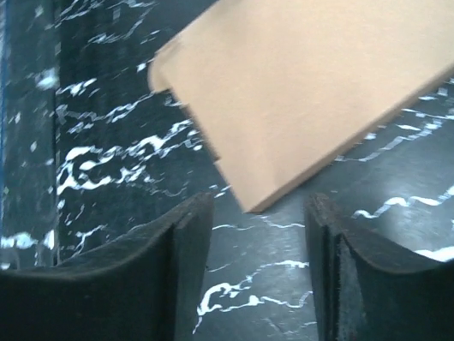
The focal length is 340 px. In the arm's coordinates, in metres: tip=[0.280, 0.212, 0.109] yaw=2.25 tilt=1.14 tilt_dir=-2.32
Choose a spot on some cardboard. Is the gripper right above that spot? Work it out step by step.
Cardboard: pixel (324, 43)
Where the gripper would land: (297, 217)
Gap right in the image ~ 0.028 m
Gap up in the image ~ 0.108 m
Image right, in the arm's axes = (cos(yaw), sin(yaw)) = (cos(2.25), sin(2.25)) = (-0.628, 0.778)
Image up, in the arm's axes = (-sin(yaw), cos(yaw)) = (-0.778, -0.628)
Move = gap right * image right + gap up * image up = 0.028 * (-0.628, 0.778) + 0.108 * (-0.778, -0.628) = (-0.102, -0.046) m
Target = tip + move = (0.280, 0.212) + (-0.102, -0.046) = (0.178, 0.166) m
Distance to move = sqrt((-0.102)**2 + (-0.046)**2) = 0.112 m
Lined up (within 0.02 m)? 0.112 >= 0.02, so no
